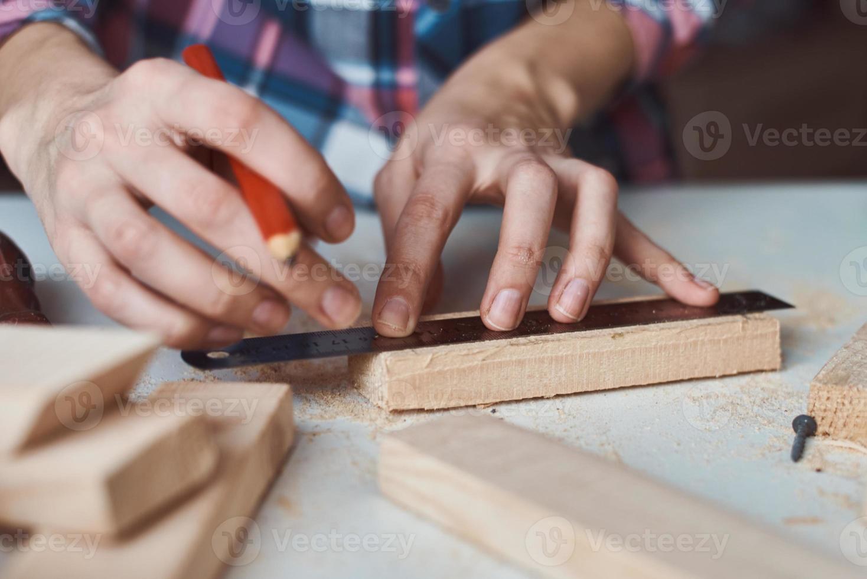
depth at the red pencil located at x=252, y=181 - 14.9 in
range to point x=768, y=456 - 15.7 in
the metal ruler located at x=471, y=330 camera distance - 17.6 in
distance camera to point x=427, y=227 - 18.2 in
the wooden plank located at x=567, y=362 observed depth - 17.2 in
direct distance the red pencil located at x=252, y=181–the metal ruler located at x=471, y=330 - 4.4 in
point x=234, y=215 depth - 14.8 in
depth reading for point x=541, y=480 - 13.8 in
